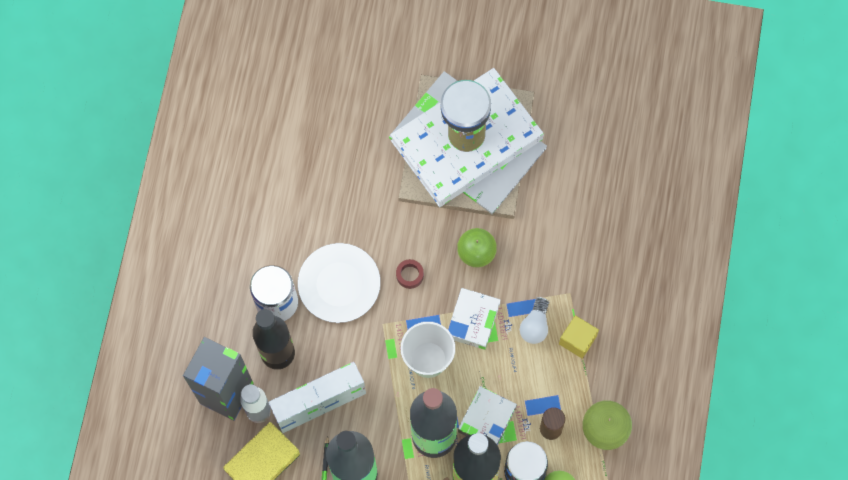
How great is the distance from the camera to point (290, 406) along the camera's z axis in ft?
9.85

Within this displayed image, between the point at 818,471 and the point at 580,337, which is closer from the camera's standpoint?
the point at 580,337

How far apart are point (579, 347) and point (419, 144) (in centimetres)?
45.6

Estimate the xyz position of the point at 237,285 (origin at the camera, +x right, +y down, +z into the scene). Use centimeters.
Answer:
(-32.7, 8.0, 315.7)

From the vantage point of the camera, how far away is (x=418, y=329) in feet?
10.03

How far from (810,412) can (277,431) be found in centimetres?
127.4

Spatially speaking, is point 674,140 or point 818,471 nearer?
point 674,140

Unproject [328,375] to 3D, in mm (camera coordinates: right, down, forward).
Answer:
(-160, 227, 3016)

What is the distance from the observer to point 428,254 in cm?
317.0

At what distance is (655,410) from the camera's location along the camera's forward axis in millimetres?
3081

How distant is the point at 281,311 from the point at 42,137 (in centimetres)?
113.0

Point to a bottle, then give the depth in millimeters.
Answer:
(433, 423), 2854 millimeters

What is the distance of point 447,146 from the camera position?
3167 millimetres

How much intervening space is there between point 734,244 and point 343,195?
3.459 feet

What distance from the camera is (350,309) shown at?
10.272 ft

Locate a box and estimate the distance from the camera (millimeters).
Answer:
(217, 378), 2888 millimeters

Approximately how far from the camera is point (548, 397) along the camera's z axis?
3.09 m

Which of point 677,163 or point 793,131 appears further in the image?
point 793,131

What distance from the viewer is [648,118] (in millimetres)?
3242
